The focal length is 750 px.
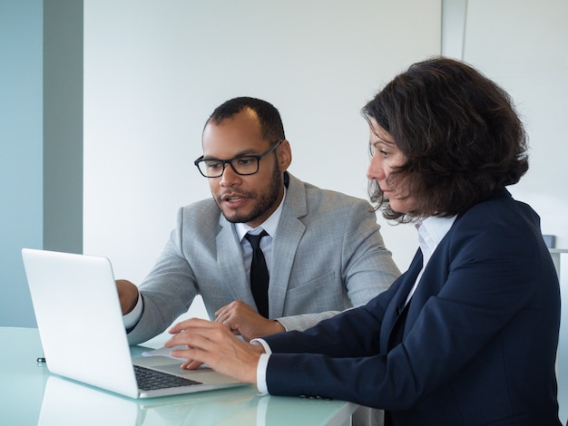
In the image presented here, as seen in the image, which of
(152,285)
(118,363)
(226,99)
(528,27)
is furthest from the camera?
(226,99)

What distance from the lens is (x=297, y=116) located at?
15.1ft

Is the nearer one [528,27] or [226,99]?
[528,27]

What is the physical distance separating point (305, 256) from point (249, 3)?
108 inches

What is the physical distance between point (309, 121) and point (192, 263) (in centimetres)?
228

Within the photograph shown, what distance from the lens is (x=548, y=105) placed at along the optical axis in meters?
4.00

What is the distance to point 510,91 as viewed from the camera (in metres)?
4.07

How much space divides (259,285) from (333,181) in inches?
86.9

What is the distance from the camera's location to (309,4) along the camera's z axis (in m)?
4.56

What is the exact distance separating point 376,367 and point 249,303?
1042mm

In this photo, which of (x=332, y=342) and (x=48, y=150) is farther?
(x=48, y=150)

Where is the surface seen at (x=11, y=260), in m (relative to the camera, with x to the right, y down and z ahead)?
(-1.19, 0.21, 3.29)

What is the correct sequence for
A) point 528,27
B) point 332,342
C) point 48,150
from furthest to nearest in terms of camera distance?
point 528,27, point 48,150, point 332,342

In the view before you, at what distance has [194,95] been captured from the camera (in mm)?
4891

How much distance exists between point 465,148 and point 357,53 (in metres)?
3.05

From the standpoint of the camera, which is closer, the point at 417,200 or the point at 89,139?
the point at 417,200

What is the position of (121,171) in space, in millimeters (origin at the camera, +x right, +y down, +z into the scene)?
(-1097, -278, 5082)

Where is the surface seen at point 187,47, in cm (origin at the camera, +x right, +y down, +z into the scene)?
(-63, -107, 488)

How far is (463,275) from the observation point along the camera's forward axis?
142cm

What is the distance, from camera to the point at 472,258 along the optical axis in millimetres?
1429

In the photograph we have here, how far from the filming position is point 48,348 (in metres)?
1.61

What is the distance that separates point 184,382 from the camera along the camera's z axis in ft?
4.88

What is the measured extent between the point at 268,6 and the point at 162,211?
149 centimetres
